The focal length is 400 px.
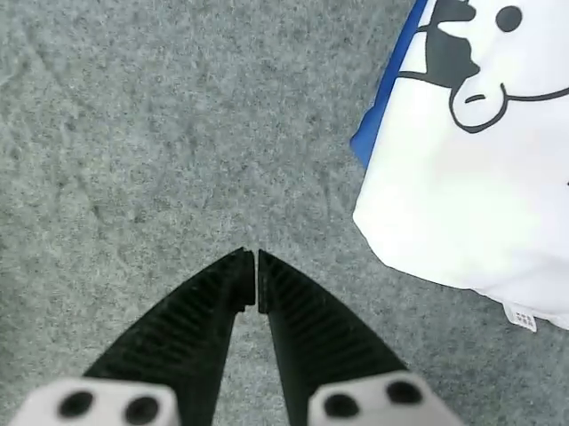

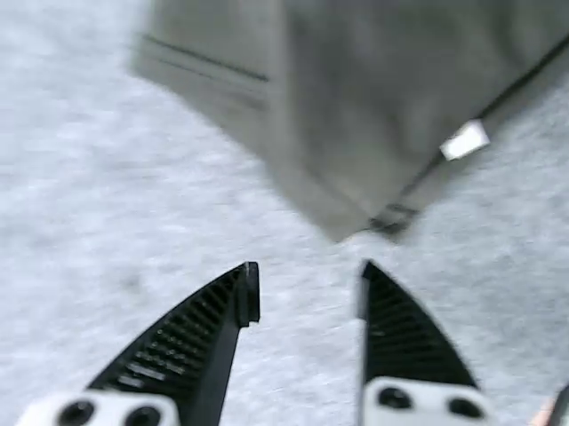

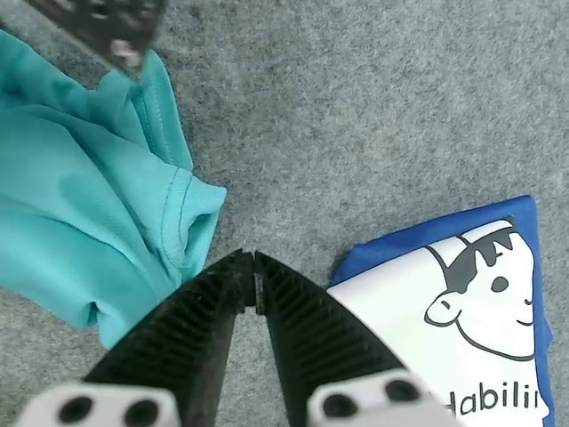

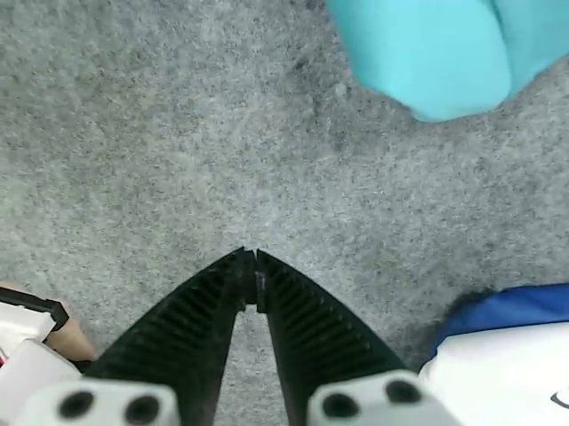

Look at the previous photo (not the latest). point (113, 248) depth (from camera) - 16.5 cm
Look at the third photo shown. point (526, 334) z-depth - 24.1 cm
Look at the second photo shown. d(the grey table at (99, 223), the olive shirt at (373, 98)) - 19.3 cm
